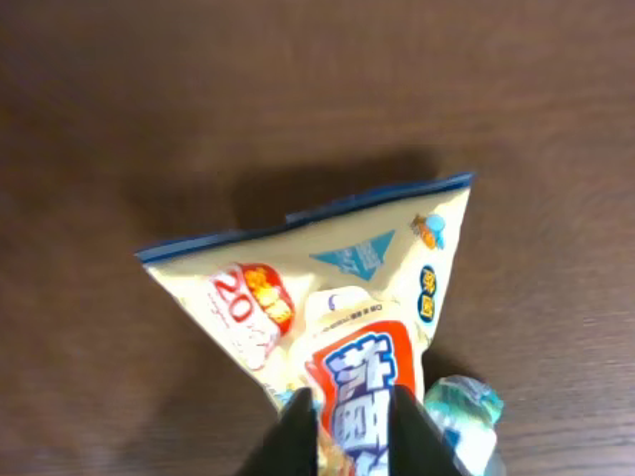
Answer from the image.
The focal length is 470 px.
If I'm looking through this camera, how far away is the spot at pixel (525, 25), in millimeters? 214 mm or so.
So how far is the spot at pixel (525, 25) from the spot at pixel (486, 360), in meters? Roughly 0.16 m.
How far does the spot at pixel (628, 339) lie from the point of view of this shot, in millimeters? About 198 mm from the camera.
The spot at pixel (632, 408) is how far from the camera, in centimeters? Around 20 cm.
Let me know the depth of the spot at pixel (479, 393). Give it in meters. It's roughly 0.20 m from the lens.
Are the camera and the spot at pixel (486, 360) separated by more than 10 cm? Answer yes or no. yes
